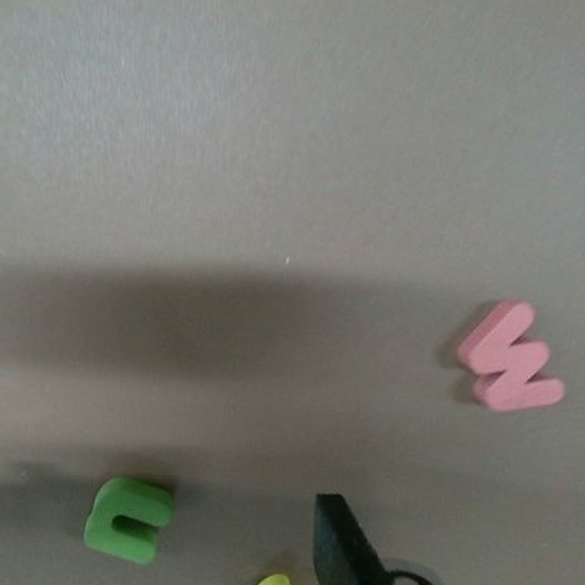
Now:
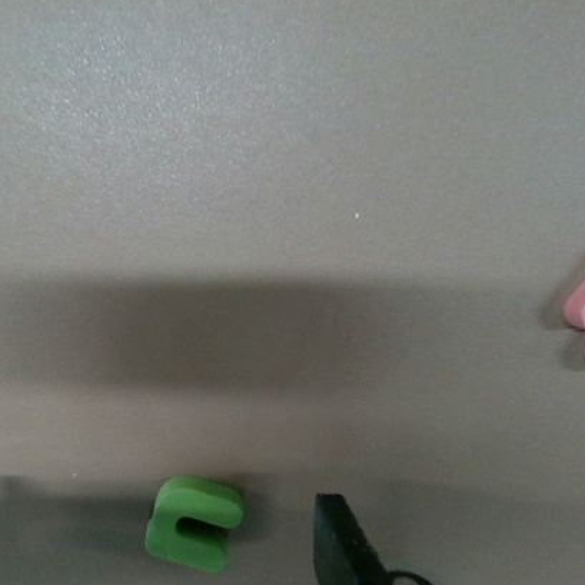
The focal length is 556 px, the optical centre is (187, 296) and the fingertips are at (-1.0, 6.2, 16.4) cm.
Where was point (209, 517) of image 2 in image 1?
[142, 515]
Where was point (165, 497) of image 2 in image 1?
[104, 495]
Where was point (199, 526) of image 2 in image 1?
[132, 523]
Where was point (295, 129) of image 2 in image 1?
[252, 153]
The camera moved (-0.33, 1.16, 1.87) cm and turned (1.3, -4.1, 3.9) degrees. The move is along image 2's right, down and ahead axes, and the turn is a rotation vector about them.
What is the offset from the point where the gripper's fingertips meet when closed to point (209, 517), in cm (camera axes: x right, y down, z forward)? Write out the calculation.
Same point in image 1: (142, 515)
Lens distortion: small
With the camera's turn undone = (142, 515) rotated by (-1.3, 4.1, -3.9) degrees = (197, 530)
Parallax in y = 530 - 517 = 13 px
Pixels from centre = 530 - 296 = 234 px
Depth = (focal length × move down - pixels from centre × move ahead) / parallax = (556 × 1.16 - 234 × 1.87) / 13 = (644.96 - 437.58) / 13 = 207.38 / 13 = 16.0 cm
Right of the camera = (x - centre x) × depth / focal length = (209 - 187) × 16.0 / 556 = 0.6 cm
Down from the camera = (y - centre y) × depth / focal length = (517 - 296) × 16.0 / 556 = 6.4 cm
Offset = (right, down, depth) - fingertips = (0.6, 6.4, 16.0) - (-1.0, 6.2, 16.4) = (1.6, 0.2, -0.4) cm
Is that point where the fingertips would close? yes
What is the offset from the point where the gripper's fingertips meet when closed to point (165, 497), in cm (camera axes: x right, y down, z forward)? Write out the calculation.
Same point in image 1: (104, 495)
Lens distortion: small
With the camera's turn undone = (104, 495) rotated by (-1.3, 4.1, -3.9) degrees = (158, 512)
Parallax in y = 512 - 497 = 15 px
Pixels from centre = 512 - 296 = 216 px
Depth = (focal length × move down - pixels from centre × move ahead) / parallax = (556 × 1.16 - 216 × 1.87) / 15 = (644.96 - 403.92) / 15 = 241.04 / 15 = 16.1 cm
Right of the camera = (x - centre x) × depth / focal length = (165 - 187) × 16.1 / 556 = -0.6 cm
Down from the camera = (y - centre y) × depth / focal length = (497 - 296) × 16.1 / 556 = 5.8 cm
Offset = (right, down, depth) - fingertips = (-0.6, 5.8, 16.1) - (-1.0, 6.2, 16.4) = (0.4, -0.4, -0.3) cm
Is that point where the fingertips would close? yes
